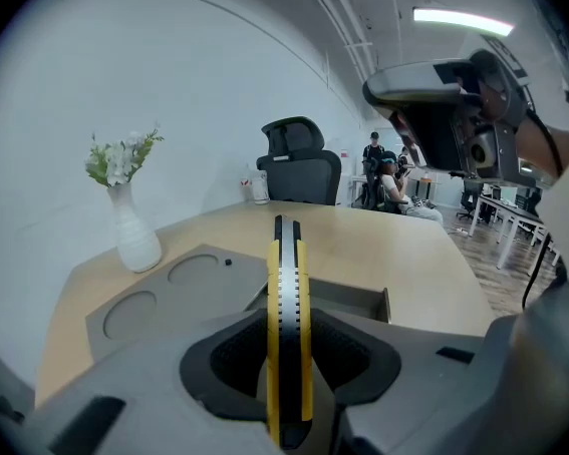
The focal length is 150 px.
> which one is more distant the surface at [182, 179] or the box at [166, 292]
The surface at [182, 179]
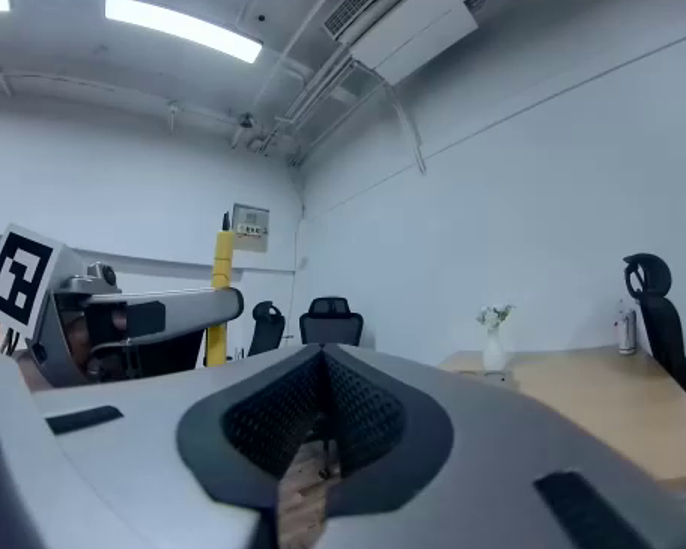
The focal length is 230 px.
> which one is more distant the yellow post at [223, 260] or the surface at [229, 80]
The surface at [229, 80]
